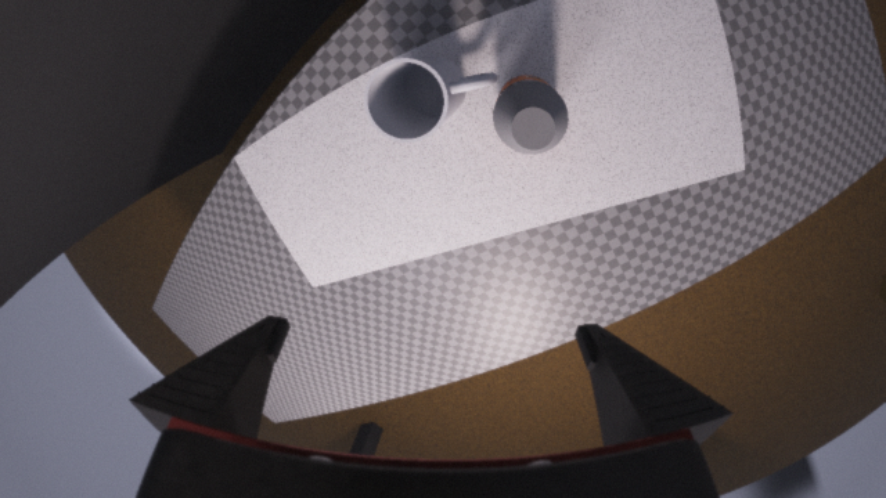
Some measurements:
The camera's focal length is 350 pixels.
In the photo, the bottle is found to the right of the gripper.
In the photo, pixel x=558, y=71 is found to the right of the gripper.
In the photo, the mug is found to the left of the gripper.
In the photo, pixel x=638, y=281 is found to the right of the gripper.
